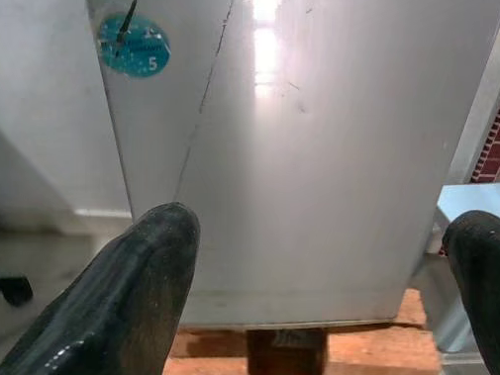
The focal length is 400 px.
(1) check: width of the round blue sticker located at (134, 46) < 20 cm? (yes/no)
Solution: yes
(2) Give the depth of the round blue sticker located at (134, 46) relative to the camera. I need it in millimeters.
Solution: 408 mm
